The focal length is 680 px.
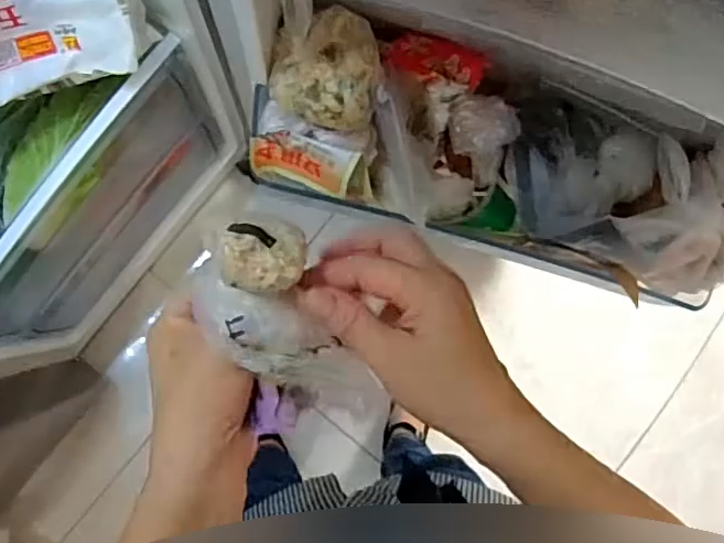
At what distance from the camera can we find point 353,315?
0.330m

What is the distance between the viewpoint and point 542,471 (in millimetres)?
323

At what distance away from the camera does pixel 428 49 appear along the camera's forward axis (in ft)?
1.686

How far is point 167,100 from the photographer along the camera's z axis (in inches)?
32.60

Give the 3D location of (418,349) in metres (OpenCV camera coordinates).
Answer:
(0.028, 0.037, 0.323)

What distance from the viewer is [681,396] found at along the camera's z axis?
142.3cm

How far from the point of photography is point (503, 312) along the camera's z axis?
4.445 ft

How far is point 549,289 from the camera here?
134.6 cm

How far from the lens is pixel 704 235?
17.41 inches

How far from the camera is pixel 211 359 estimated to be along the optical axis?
0.322 m
